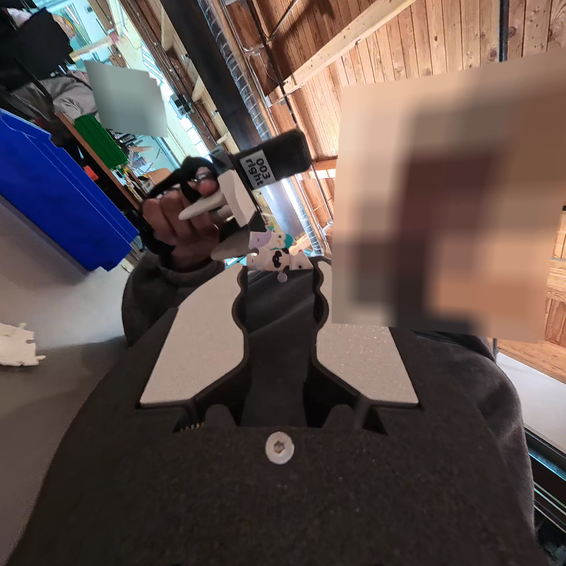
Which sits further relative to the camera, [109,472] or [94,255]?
[94,255]

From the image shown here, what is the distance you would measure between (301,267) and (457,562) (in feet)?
0.387

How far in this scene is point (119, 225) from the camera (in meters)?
0.671

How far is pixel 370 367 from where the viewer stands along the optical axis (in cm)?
7.0

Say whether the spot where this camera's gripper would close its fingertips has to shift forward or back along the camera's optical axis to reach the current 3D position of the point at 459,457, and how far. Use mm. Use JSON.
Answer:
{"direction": "back", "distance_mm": 92}

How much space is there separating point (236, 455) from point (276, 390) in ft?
1.051

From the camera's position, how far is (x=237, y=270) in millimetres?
116

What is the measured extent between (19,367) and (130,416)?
310 mm

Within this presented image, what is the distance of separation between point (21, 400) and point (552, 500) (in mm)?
4027

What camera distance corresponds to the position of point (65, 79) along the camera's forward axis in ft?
5.172

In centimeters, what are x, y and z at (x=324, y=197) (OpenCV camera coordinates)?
(70.9, -146.0, 403.4)

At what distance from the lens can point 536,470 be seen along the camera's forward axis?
2.494m

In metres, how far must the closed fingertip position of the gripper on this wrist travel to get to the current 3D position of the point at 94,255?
0.541

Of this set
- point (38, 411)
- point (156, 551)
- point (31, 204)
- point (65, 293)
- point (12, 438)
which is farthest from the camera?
point (31, 204)

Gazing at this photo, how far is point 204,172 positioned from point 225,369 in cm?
19.8

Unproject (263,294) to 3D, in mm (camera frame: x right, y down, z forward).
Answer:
(-37, 21, 457)

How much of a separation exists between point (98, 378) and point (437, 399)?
1.372 ft

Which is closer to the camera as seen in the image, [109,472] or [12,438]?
[109,472]

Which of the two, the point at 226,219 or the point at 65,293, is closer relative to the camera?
the point at 226,219

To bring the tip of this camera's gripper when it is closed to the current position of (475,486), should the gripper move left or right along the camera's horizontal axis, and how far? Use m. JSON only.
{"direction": "right", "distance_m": 0.039}

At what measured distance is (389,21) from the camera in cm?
216.7

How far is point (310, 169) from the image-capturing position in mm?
4022

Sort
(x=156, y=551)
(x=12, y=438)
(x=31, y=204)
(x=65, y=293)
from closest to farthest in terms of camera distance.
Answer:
1. (x=156, y=551)
2. (x=12, y=438)
3. (x=65, y=293)
4. (x=31, y=204)

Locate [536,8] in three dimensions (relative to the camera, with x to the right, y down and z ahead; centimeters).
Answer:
(160.8, -173.5, 150.3)

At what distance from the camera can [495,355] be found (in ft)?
10.772

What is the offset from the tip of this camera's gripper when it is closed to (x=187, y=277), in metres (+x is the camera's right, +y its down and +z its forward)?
(-0.129, 0.002, 0.180)

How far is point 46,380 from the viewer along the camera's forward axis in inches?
10.42
